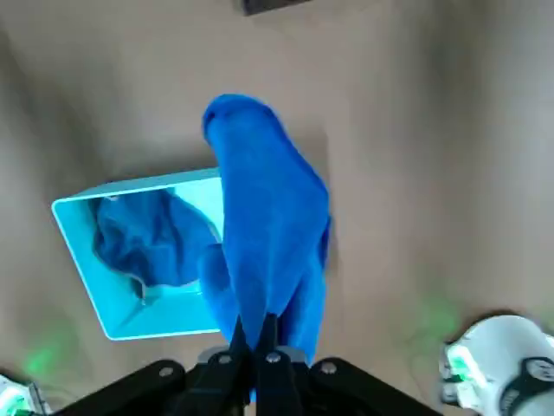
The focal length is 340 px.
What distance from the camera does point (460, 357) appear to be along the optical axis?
601 millimetres

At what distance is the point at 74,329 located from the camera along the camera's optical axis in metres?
0.663

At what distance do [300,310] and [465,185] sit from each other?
0.460 m

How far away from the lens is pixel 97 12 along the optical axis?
1.487 feet

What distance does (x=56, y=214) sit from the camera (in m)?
0.460

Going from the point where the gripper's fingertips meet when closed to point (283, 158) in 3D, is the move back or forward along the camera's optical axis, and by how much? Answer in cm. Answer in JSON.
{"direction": "forward", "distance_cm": 2.8}

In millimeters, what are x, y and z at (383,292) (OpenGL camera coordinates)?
(186, -147, -593)

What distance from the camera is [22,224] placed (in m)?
0.582

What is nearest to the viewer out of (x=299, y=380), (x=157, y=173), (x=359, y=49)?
(x=299, y=380)

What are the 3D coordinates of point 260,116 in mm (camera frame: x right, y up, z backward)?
(-11, 54, -195)

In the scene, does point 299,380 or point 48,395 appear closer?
point 299,380

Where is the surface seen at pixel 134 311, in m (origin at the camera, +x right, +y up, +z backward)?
(-0.254, -0.180, -0.590)

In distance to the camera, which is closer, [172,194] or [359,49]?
[359,49]

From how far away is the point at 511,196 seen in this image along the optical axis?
51.6 centimetres

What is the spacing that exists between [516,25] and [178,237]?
1.873ft

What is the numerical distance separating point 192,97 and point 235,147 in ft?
1.143

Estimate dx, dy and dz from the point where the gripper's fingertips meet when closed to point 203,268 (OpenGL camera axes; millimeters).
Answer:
(-34, 21, -34)

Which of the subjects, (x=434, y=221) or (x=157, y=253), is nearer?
(x=434, y=221)

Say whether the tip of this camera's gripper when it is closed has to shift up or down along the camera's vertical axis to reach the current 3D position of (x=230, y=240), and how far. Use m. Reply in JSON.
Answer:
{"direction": "up", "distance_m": 0.040}

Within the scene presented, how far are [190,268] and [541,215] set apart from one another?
0.578 m

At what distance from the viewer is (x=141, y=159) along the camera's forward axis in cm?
52.8

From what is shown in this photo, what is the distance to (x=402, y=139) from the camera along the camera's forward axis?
49.4cm

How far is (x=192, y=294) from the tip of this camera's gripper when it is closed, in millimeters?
486

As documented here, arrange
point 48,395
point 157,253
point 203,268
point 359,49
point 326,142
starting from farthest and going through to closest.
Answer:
point 48,395
point 157,253
point 326,142
point 359,49
point 203,268

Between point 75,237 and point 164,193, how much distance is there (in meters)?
0.142

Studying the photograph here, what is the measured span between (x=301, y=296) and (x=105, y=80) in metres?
0.478

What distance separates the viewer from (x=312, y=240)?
0.165m
